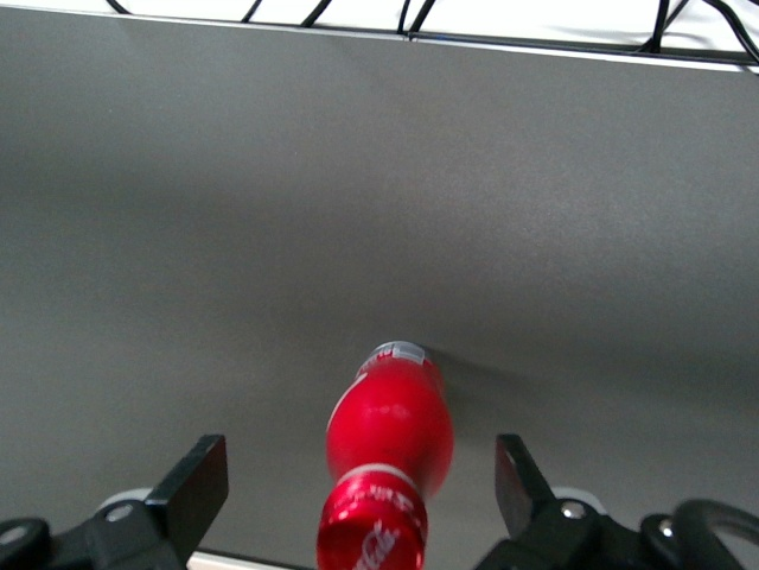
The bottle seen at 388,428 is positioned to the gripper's right.
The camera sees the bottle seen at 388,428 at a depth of 0.150m.
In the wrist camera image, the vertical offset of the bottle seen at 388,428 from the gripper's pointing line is 0.007m up.
